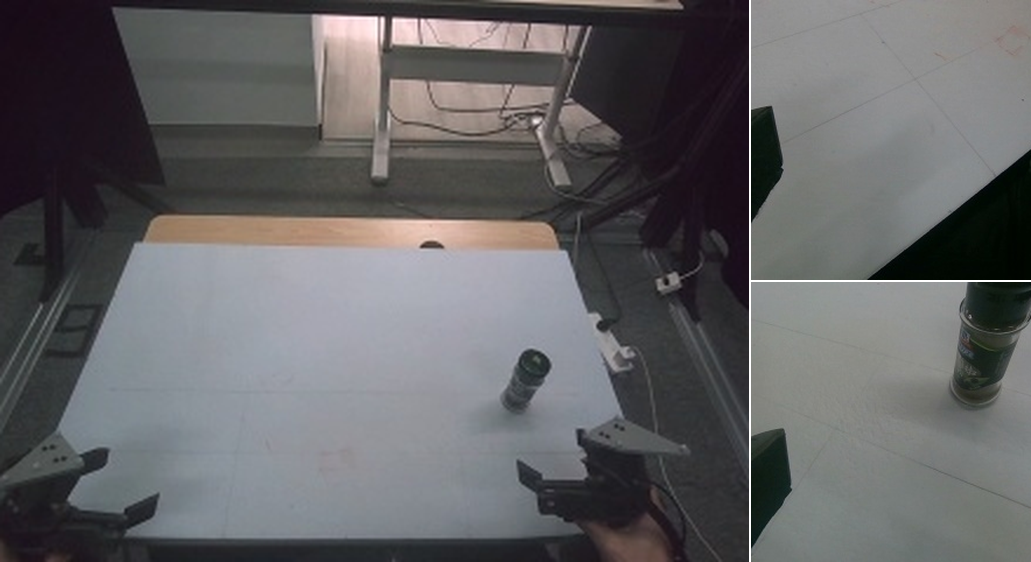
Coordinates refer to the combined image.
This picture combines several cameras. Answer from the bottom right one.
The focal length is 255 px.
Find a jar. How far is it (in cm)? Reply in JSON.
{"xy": [984, 357], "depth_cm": 16.4}
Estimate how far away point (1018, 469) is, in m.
0.180
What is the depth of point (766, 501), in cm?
7.5
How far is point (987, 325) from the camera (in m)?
0.146
